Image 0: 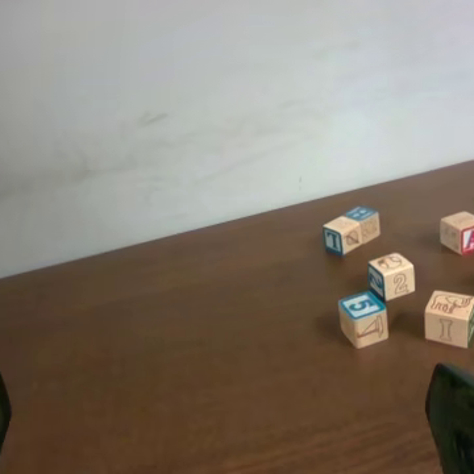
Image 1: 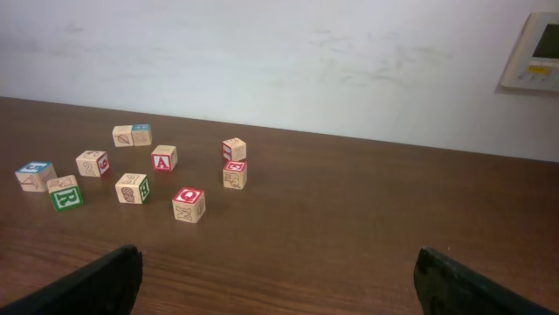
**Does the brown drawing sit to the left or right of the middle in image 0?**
Right

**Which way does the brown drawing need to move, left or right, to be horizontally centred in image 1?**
Right

